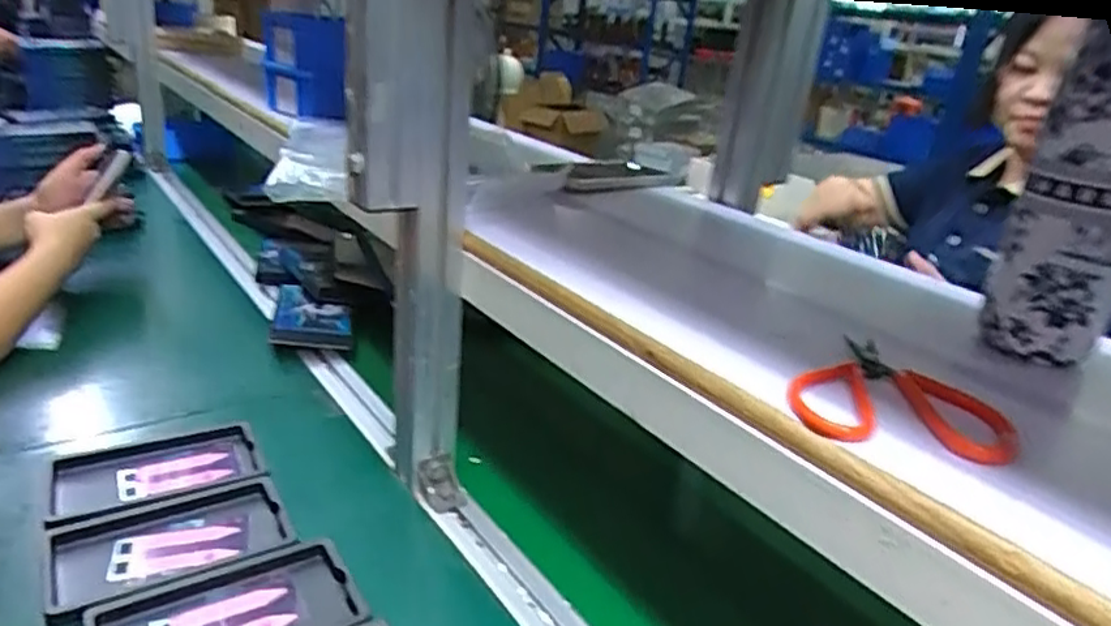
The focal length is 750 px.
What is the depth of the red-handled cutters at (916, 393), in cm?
38.8
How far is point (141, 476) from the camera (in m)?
0.62
